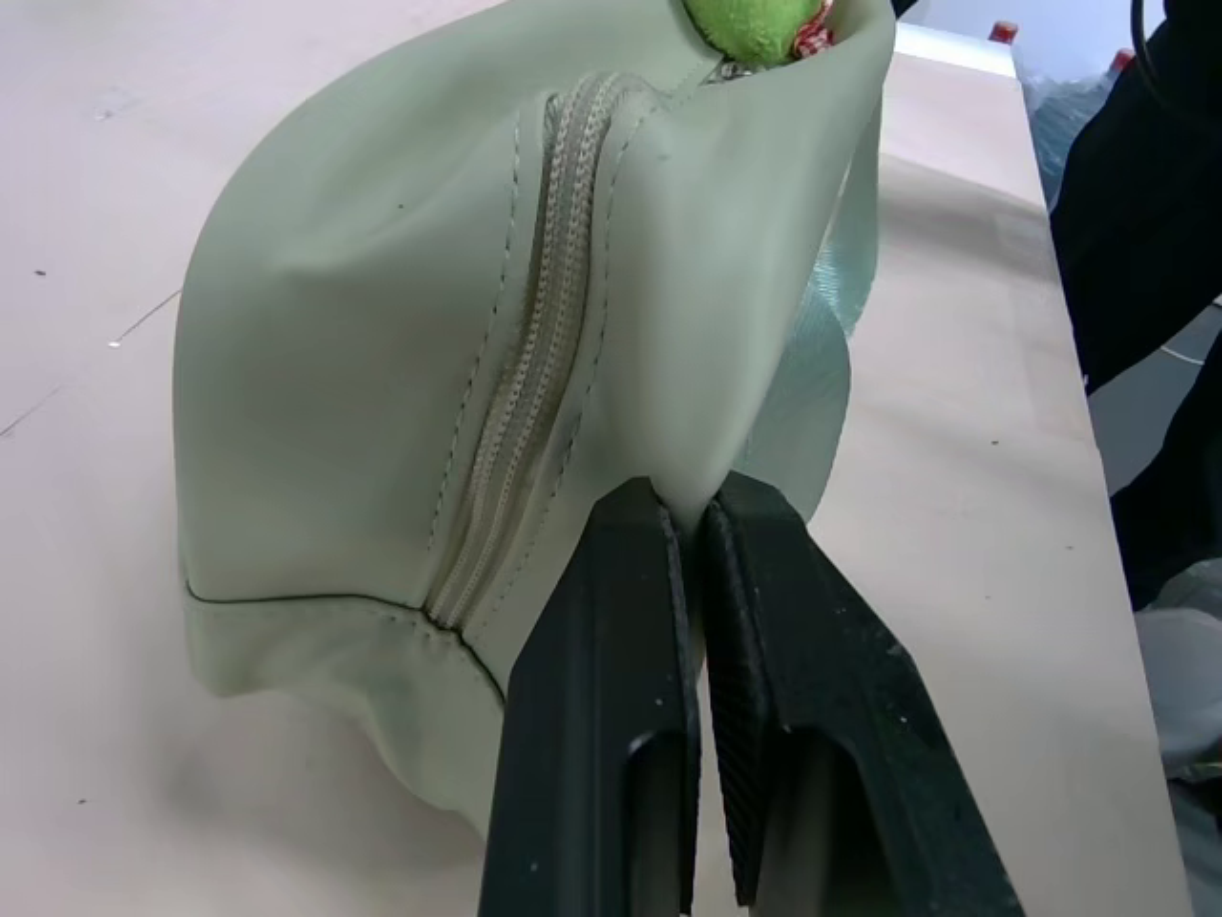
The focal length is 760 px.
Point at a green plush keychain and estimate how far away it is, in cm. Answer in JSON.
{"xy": [753, 29], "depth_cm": 14.6}
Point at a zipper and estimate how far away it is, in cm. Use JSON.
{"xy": [531, 386], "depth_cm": 10.2}
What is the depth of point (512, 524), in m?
0.111
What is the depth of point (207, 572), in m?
0.127
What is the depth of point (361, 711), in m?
0.140
